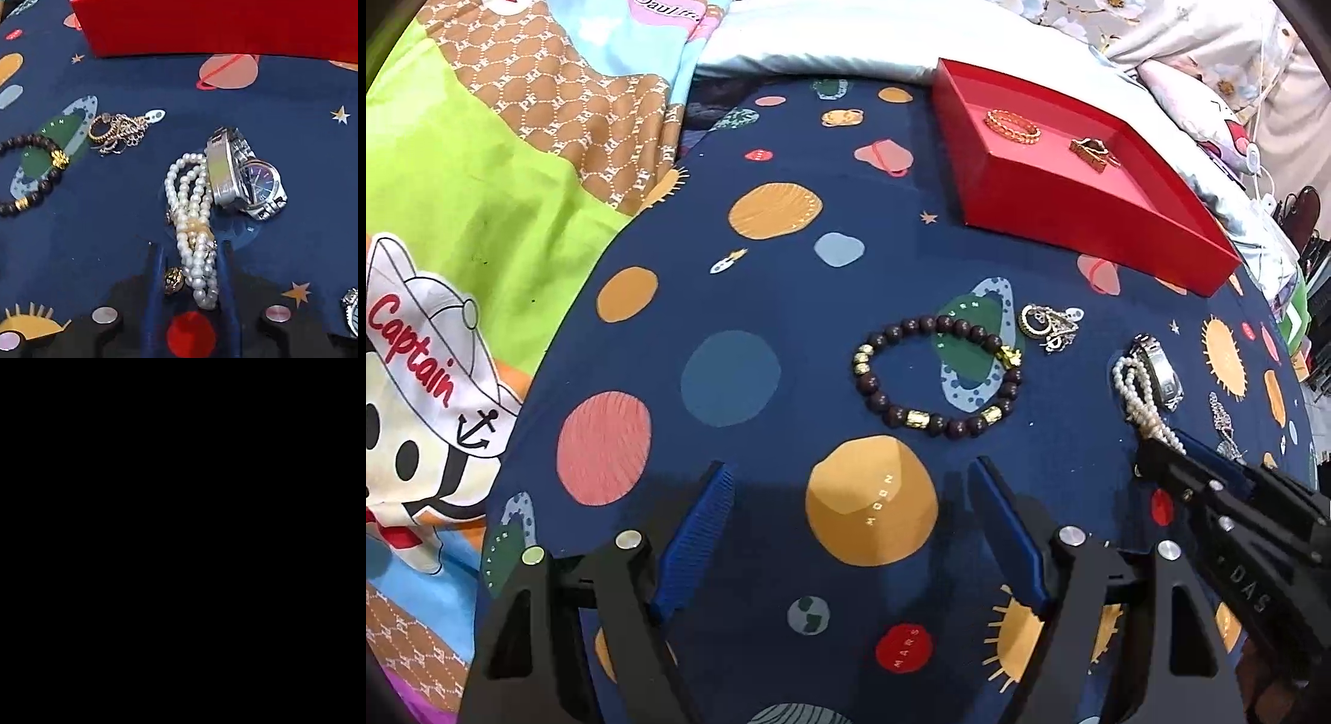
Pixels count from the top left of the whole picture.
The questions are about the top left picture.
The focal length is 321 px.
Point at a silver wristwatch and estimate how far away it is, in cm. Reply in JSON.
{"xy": [244, 180], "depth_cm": 12.9}
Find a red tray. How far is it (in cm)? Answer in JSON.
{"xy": [267, 25], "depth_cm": 16.1}
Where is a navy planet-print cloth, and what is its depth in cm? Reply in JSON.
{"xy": [318, 86], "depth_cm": 16.4}
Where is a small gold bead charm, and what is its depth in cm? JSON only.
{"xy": [174, 280], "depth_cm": 12.4}
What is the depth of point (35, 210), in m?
0.15
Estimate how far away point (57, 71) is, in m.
0.21
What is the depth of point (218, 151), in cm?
13.3
